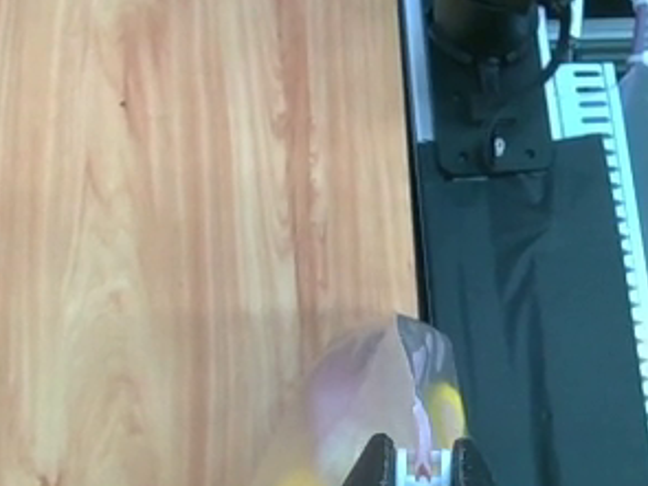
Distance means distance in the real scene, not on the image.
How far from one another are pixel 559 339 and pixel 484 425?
0.219 feet

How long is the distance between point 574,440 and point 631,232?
13.3 cm

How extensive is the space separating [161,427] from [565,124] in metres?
0.300

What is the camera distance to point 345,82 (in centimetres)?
54.4

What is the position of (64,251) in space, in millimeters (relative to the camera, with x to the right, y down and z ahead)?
(-146, 7, 510)

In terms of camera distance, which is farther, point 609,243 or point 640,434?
point 609,243

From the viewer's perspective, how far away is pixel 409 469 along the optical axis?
131 millimetres

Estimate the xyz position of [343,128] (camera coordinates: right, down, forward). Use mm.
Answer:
(13, -68, 534)

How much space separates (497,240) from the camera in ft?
1.651

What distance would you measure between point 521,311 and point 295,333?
0.428ft

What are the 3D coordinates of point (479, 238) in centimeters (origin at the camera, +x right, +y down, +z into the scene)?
(9.2, -0.2, 50.4)

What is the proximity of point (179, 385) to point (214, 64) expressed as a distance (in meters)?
0.199

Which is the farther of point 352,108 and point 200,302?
point 352,108

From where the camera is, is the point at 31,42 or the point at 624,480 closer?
the point at 624,480

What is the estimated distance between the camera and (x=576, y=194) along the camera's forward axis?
0.511m

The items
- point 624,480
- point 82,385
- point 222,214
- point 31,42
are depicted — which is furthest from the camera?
point 31,42

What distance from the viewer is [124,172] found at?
526mm

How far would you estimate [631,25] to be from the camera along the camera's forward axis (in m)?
0.545

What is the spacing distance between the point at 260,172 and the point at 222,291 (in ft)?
0.249

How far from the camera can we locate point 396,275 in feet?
1.643

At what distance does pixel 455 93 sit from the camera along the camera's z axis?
1.733 ft

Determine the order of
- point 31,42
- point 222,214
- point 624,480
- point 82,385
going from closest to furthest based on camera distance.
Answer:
point 624,480, point 82,385, point 222,214, point 31,42

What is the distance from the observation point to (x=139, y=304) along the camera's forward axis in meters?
0.498
